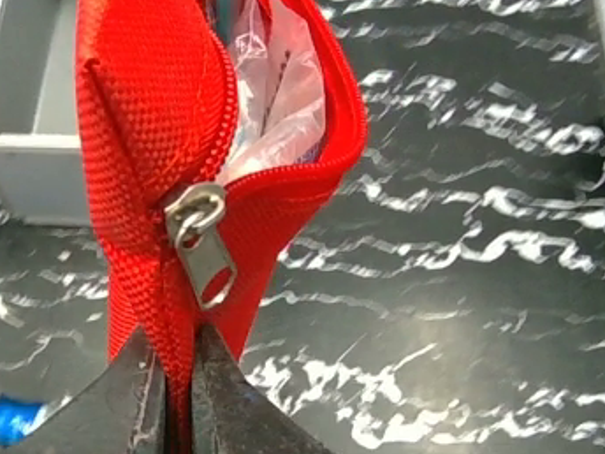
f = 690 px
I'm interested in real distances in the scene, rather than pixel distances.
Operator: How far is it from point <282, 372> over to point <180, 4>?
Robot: Best guess: 0.421 meters.
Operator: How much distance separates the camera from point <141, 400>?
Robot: Roughly 0.096 meters from the viewpoint.
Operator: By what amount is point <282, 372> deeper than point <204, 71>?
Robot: Something like 0.402 meters.
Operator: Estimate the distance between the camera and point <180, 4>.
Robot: Depth: 0.108 meters.
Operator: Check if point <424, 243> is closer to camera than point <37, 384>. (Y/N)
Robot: N
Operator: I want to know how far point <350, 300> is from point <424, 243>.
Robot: I get 0.078 meters.
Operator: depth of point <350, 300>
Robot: It's about 0.536 meters away.
